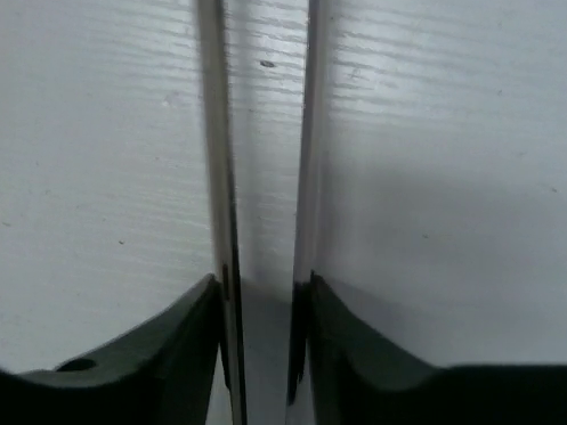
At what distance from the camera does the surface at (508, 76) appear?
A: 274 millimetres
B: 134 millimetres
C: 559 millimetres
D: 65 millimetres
B
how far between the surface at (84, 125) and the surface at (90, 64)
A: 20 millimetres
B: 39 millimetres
A
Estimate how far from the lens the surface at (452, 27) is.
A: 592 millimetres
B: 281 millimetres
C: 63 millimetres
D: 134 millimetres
D
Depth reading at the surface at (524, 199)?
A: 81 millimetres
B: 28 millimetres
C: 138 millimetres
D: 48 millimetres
C
